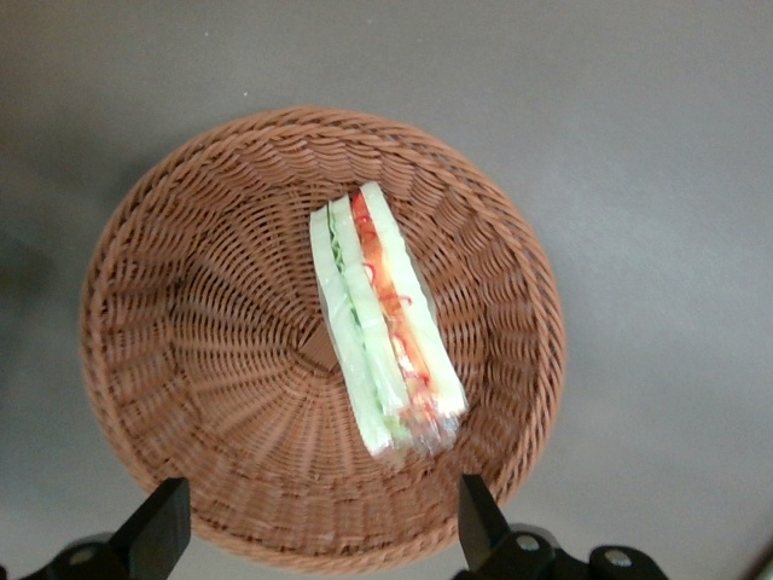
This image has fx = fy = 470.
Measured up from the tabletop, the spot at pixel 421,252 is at 16 mm.
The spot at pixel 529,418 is 57 mm above the tabletop.
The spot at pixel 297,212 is 16 mm above the tabletop.
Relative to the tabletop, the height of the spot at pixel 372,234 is 57 mm.
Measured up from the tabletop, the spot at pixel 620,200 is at 0 mm.
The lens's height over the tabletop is 319 mm.
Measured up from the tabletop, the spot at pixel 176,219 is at 34 mm.
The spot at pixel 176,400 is 18 mm above the tabletop.
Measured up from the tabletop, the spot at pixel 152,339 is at 23 mm.
